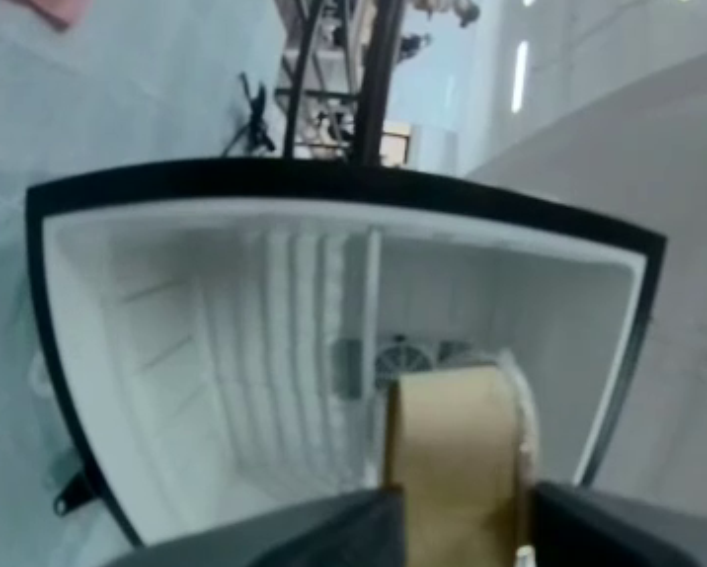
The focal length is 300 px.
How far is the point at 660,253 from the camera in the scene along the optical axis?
14.9 cm

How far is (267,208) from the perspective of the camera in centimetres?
15.9

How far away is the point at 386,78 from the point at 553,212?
2.512 feet

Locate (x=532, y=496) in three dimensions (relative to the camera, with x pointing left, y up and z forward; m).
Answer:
(-0.054, -0.070, 0.069)

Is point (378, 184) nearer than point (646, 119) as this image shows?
Yes

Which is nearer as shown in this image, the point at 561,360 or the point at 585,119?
the point at 561,360

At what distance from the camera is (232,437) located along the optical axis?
400 mm

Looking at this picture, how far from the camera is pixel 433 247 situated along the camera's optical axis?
13.97 inches

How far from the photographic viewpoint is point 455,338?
36.9 cm

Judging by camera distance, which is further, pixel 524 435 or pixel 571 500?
pixel 524 435

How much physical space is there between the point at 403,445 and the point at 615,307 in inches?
7.96

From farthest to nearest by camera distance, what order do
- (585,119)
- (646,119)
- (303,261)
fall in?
(585,119) → (646,119) → (303,261)

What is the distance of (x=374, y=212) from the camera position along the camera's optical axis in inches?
6.15

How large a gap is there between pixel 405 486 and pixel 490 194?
0.148 meters

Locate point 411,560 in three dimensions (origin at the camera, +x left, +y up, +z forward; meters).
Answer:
(-0.012, -0.094, 0.075)

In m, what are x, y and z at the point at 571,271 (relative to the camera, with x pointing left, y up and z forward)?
(-0.189, 0.018, 0.217)

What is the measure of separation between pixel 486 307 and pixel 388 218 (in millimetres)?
262

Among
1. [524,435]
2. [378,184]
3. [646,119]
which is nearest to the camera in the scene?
[524,435]

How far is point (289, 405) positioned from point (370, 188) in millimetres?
331

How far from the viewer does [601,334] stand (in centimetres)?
17.9

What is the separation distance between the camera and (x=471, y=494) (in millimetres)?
77

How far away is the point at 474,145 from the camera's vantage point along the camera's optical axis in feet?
11.296

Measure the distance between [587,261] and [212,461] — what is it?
47.4 centimetres
